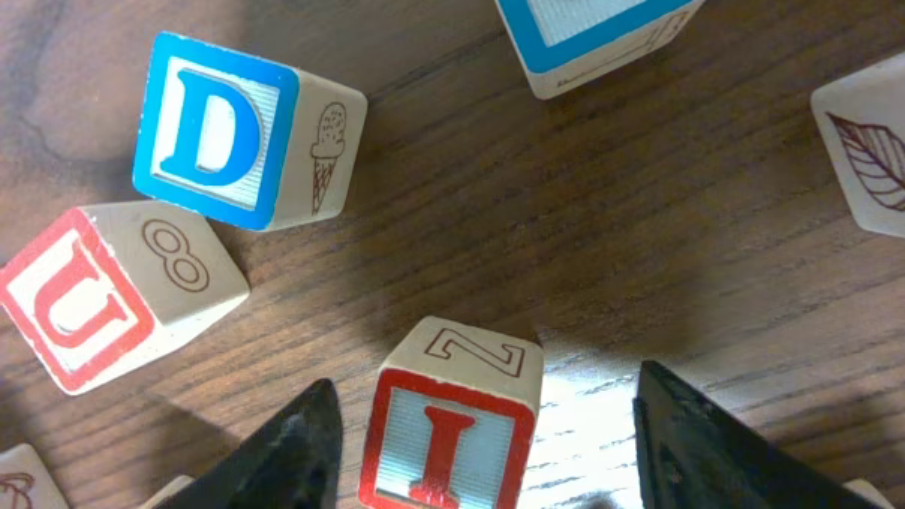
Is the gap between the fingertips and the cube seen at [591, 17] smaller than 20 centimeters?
Yes

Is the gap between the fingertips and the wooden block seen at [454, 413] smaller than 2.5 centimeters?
Yes

